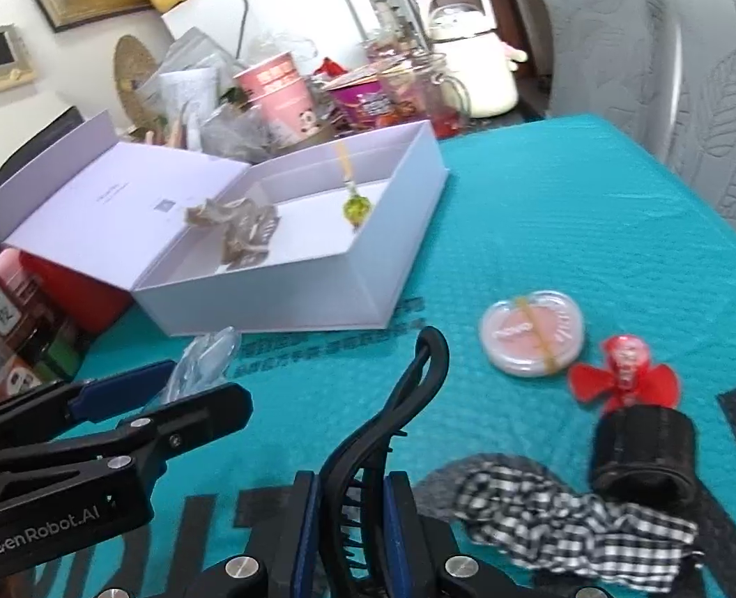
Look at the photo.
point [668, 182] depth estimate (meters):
0.27
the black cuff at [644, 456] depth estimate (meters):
0.11
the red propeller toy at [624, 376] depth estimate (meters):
0.15
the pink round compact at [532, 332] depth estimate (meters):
0.21
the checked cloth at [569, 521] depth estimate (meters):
0.12
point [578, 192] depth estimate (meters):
0.31
